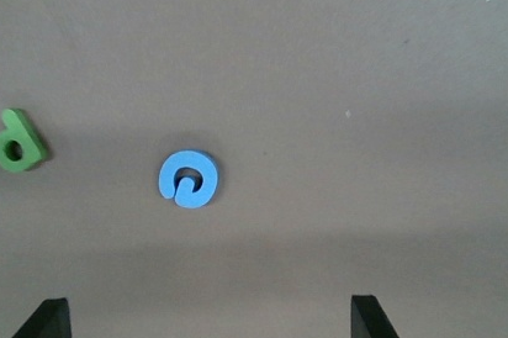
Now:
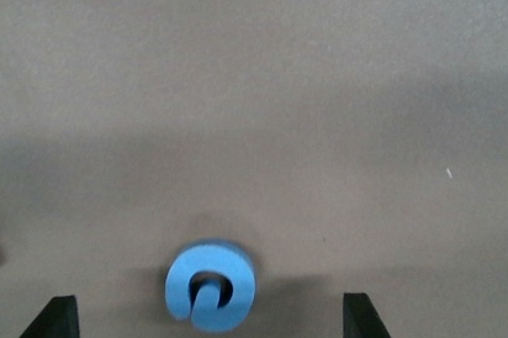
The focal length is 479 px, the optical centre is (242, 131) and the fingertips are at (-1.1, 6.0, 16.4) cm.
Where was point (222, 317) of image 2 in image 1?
[195, 198]
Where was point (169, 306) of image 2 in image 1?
[160, 189]
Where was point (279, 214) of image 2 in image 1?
[236, 133]
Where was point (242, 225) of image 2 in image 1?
[212, 140]
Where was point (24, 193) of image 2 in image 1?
[69, 112]
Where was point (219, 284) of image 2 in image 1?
[194, 178]
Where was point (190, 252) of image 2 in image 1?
[177, 154]
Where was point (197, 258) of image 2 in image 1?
[181, 159]
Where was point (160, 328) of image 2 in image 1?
[154, 206]
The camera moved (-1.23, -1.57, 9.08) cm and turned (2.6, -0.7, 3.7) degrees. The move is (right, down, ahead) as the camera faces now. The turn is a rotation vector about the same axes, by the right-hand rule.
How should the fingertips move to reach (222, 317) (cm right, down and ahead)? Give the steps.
Match in image 1: (195, 198)
Lens distortion: small
Corrected for the turn = (195, 198) rotated by (-2.6, 0.7, -3.7) degrees = (206, 223)
Parallax in y = 223 - 317 = -94 px
Pixels from centre = 223 - 131 = 92 px
Depth = (focal length · move down - pixels from centre · move ahead) / parallax = (479 · (-1.57) - 92 · 9.08) / (-94) = (-752.03 - 835.36) / (-94) = -1587.39 / (-94) = 16.9 cm
Right of the camera = (x - centre x) · depth / focal length = (222 - 242) · 16.9 / 479 = -0.7 cm
Down from the camera = (y - centre y) · depth / focal length = (317 - 131) · 16.9 / 479 = 6.6 cm
Offset = (right, down, depth) - fingertips = (-0.7, 6.6, 16.9) - (-1.1, 6.0, 16.4) = (0.4, 0.6, 0.5) cm
Between the fingers? yes
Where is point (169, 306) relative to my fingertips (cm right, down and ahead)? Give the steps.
Match in image 1: (160, 189)
Lens distortion: small
Corrected for the turn = (160, 189) rotated by (-2.6, 0.7, -3.7) degrees = (170, 216)
Parallax in y = 216 - 306 = -90 px
Pixels from centre = 216 - 131 = 85 px
Depth = (focal length · move down - pixels from centre · move ahead) / parallax = (479 · (-1.57) - 85 · 9.08) / (-90) = (-752.03 - 771.8) / (-90) = -1523.83 / (-90) = 16.9 cm
Right of the camera = (x - centre x) · depth / focal length = (169 - 242) · 16.9 / 479 = -2.6 cm
Down from the camera = (y - centre y) · depth / focal length = (306 - 131) · 16.9 / 479 = 6.2 cm
Offset = (right, down, depth) - fingertips = (-2.6, 6.2, 16.9) - (-1.1, 6.0, 16.4) = (-1.5, 0.2, 0.5) cm
Between the fingers? maybe
